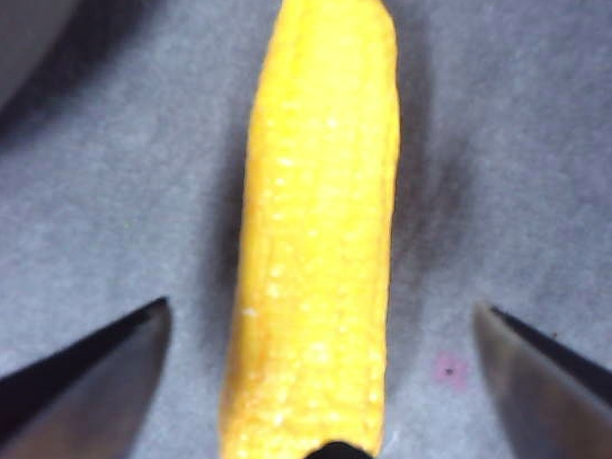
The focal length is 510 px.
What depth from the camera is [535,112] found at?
14.5 centimetres

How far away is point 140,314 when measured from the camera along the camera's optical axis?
0.118m

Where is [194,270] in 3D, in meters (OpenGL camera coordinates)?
(-0.033, -0.012, -0.154)

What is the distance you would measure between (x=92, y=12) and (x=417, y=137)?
102 mm

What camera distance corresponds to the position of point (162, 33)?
150 mm

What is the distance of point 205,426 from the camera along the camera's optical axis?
15.6 cm

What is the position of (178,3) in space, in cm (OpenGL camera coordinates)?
(-3.7, 6.6, -15.0)

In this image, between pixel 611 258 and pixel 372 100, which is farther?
pixel 611 258

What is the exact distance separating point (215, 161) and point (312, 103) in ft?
0.149

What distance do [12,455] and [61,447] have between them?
0.49 inches

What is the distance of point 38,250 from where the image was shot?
15.6 centimetres

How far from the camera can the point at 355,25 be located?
11.9 cm

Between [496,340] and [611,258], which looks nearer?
[496,340]

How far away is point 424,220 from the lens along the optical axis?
0.487 feet

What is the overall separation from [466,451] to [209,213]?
0.104 metres

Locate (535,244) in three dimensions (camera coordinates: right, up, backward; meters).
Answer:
(0.067, -0.004, -0.147)

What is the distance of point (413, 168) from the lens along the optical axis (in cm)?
14.8

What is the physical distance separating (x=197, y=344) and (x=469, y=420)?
0.084 metres

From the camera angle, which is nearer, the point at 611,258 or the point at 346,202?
the point at 346,202

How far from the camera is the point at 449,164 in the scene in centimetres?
14.7
